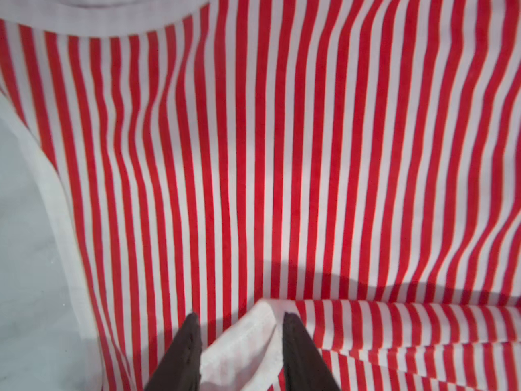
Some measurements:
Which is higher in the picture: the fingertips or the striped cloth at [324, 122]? The striped cloth at [324, 122]
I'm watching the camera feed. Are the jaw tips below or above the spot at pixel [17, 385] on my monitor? Above
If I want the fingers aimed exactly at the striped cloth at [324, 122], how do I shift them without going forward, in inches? Right by 1.5 inches, up by 2.0 inches
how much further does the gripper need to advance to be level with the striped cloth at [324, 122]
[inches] About 2.7 inches
